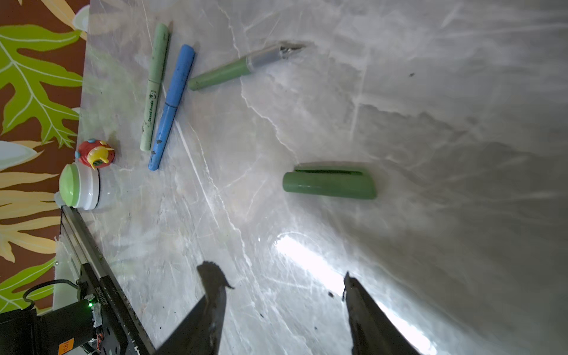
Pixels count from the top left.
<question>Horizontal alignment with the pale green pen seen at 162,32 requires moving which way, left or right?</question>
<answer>The answer is left.</answer>
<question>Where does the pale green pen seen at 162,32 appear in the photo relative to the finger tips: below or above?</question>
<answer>In the photo, the pale green pen seen at 162,32 is above the finger tips.</answer>
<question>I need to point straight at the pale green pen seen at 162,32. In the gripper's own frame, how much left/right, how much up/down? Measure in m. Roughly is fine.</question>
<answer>The gripper should go 0.13 metres left and 0.12 metres up.</answer>
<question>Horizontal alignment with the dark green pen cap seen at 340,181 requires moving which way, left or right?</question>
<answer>Right, judging by the image.</answer>
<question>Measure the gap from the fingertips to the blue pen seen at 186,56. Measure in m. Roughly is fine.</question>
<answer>The blue pen seen at 186,56 is 0.21 metres away.</answer>
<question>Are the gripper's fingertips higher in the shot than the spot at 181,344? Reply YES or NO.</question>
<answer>YES.</answer>
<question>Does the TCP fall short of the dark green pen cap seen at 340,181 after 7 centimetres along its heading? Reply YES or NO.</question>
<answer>NO</answer>
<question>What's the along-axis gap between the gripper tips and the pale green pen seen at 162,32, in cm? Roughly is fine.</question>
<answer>Roughly 21 centimetres.</answer>
